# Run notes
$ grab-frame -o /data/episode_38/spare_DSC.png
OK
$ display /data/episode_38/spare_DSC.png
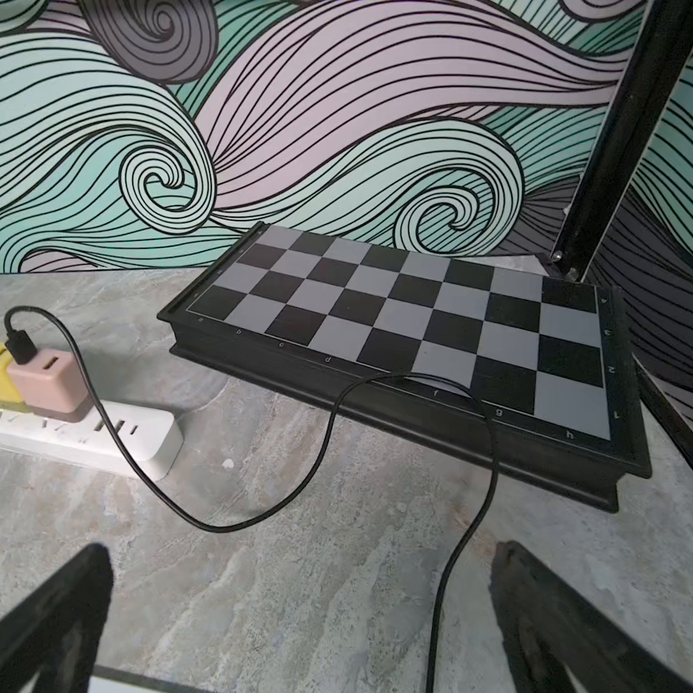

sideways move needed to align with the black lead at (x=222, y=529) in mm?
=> 47 millimeters left
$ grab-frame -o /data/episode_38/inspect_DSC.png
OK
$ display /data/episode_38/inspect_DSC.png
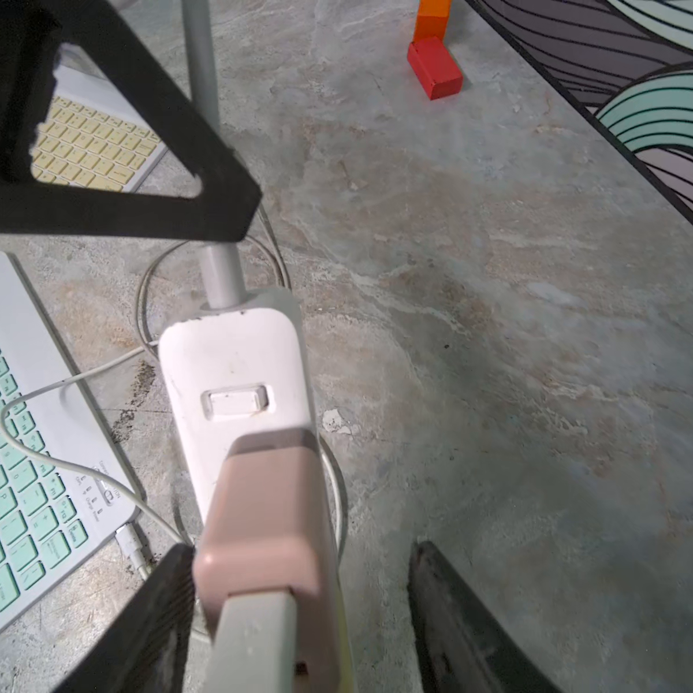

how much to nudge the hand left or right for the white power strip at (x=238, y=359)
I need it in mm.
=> 15 millimeters left
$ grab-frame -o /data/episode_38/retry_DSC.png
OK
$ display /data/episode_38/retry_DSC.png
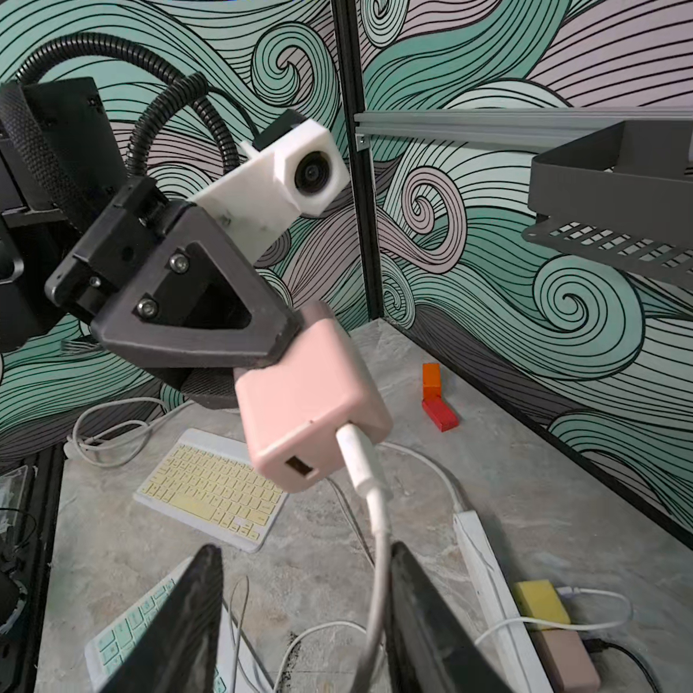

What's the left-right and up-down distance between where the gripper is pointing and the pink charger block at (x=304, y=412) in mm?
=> 3 millimeters right, 20 millimeters up
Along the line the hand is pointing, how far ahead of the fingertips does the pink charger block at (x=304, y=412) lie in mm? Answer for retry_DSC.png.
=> 31 millimeters
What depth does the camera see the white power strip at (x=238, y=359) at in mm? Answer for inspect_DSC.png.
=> 100 millimeters
